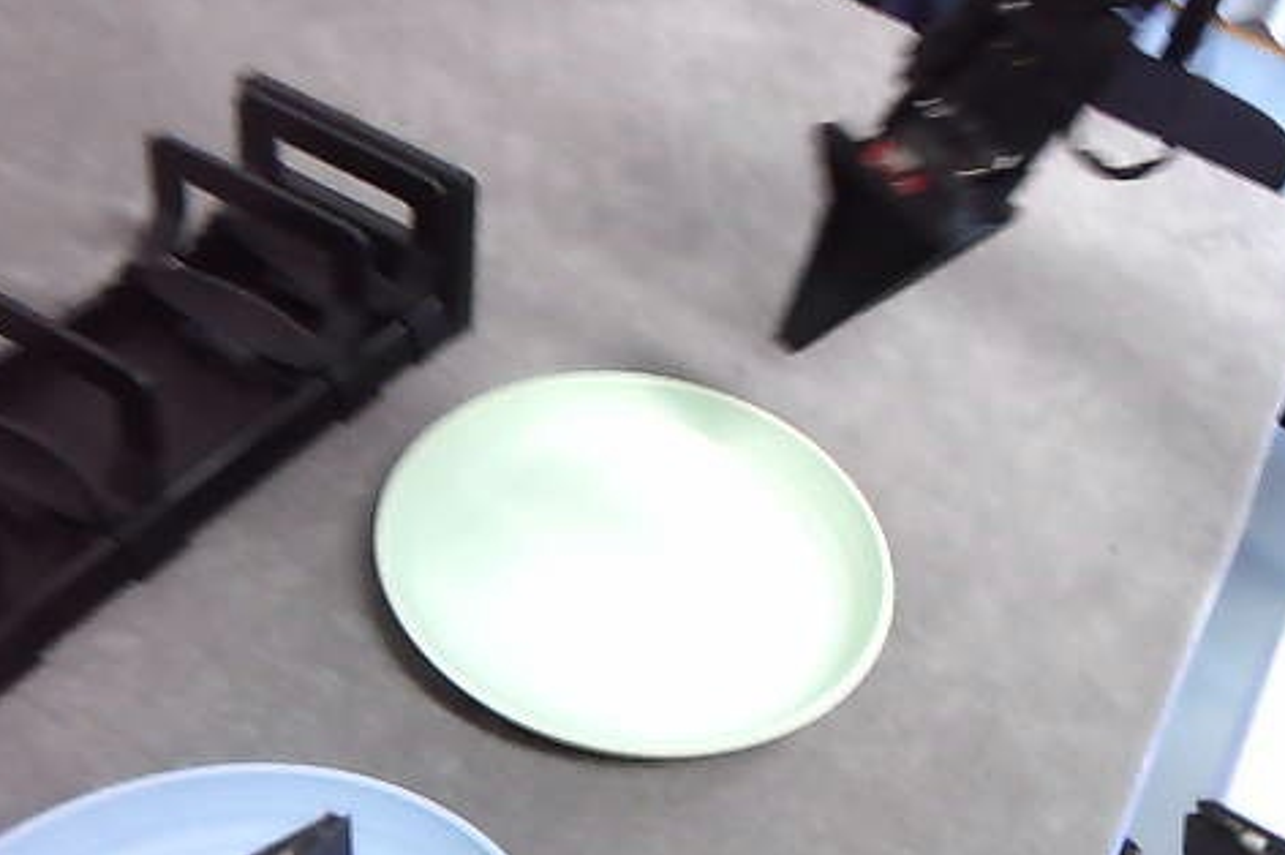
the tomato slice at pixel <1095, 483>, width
no tomato slice visible
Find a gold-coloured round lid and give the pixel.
no gold-coloured round lid in this image
Where in the image do you see a green plate, and how far from the camera (in millimetres)?
<630, 559>, 507 mm
